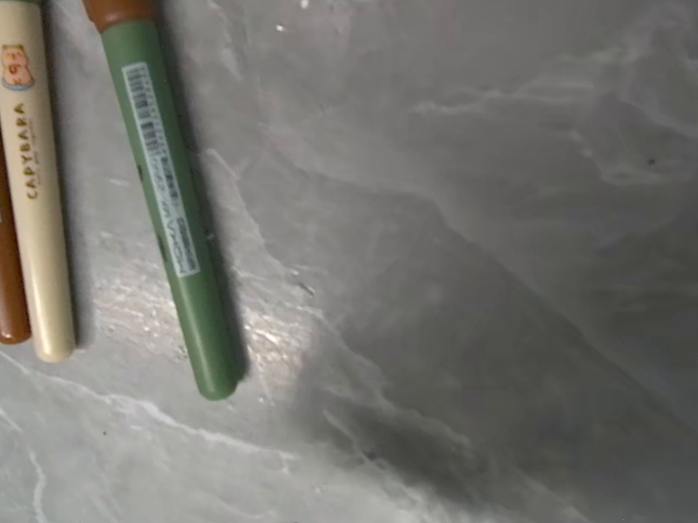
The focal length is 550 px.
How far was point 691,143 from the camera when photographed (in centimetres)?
11.4

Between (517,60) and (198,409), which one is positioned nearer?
(517,60)

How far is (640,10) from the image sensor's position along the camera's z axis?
0.111 meters

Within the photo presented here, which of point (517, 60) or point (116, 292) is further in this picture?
point (116, 292)

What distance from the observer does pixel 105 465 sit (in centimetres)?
14.4

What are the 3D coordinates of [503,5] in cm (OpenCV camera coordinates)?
(2.7, -4.4, 11.3)

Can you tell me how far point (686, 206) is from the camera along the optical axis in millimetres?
115

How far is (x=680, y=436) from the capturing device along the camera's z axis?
0.401 feet

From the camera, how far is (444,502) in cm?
13.1

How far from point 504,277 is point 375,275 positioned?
26 millimetres

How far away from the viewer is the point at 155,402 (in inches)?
5.44

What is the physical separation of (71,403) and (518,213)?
0.121 metres

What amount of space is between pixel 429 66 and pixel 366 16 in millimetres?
15

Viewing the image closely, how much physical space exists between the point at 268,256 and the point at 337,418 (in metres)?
0.040

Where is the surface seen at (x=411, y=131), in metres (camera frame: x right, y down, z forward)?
(0.012, -0.024, 0.119)

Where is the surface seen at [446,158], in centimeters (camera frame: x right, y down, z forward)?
(1.8, -1.9, 11.9)

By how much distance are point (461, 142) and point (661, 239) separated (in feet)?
0.133

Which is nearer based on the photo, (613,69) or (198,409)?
(613,69)

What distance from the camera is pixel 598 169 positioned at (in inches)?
4.57

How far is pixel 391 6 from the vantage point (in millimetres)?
116
